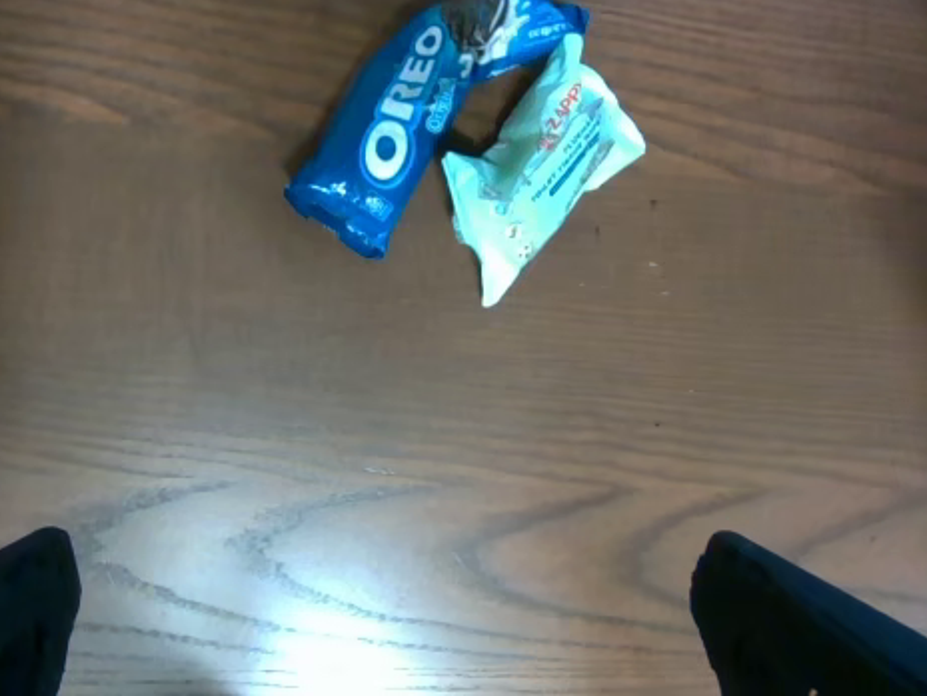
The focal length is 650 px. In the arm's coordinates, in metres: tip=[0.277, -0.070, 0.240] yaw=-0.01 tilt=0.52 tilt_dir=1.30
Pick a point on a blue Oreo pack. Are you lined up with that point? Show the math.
Blue Oreo pack: at (494, 29)
Spot straight below the gripper: (309, 418)
Error right in the picture ≈ 0.085 m
Error up in the picture ≈ 0.195 m
Picture right, in the arm's axes = (cos(yaw), sin(yaw)) = (cos(-0.01), sin(-0.01)) = (1.000, -0.010)
Picture up, in the arm's axes = (-sin(yaw), cos(yaw)) = (0.010, 1.000)
Move = error right · picture right + error up · picture up = 0.085 · (1.000, -0.010) + 0.195 · (0.010, 1.000) = (0.087, 0.194) m
Target = tip + move = (0.277, -0.070) + (0.087, 0.194) = (0.364, 0.124) m
Length of the move = √(0.087² + 0.194²) = 0.213 m
Lined up (within 0.02 m)? 0.213 ≥ 0.02, so no
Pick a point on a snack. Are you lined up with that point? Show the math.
Snack: at (570, 139)
Spot straight below the gripper: (309, 418)
Error right in the picture ≈ 0.124 m
Error up in the picture ≈ 0.142 m
Picture right, in the arm's axes = (cos(yaw), sin(yaw)) = (cos(-0.01), sin(-0.01)) = (1.000, -0.010)
Picture up, in the arm's axes = (-sin(yaw), cos(yaw)) = (0.010, 1.000)
Move = error right · picture right + error up · picture up = 0.124 · (1.000, -0.010) + 0.142 · (0.010, 1.000) = (0.125, 0.141) m
Target = tip + move = (0.277, -0.070) + (0.125, 0.141) = (0.402, 0.071) m
Length of the move = √(0.125² + 0.141²) = 0.188 m
Lined up (within 0.02 m)? 0.188 ≥ 0.02, so no
